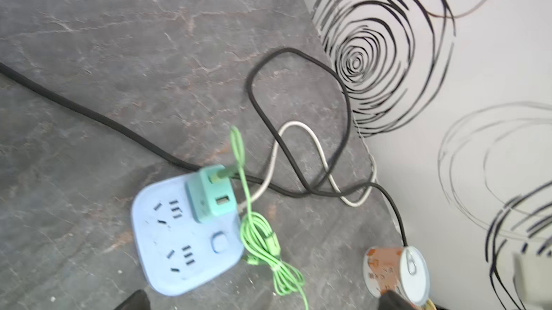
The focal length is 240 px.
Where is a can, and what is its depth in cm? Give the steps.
Position in the image: (395, 276)
Opposite edges: (363, 276), (429, 276)
Size in the image = 429 - 363 = 66 px
Real size ~ 9.6 cm
Distance from the camera = focal length * real size / size in the image = 240 * 9.6 / 66 = 34.9 cm
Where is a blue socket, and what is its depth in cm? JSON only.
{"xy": [177, 257], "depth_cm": 21.6}
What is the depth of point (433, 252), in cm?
47.6
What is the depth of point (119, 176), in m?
0.234
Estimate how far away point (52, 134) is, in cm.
21.4
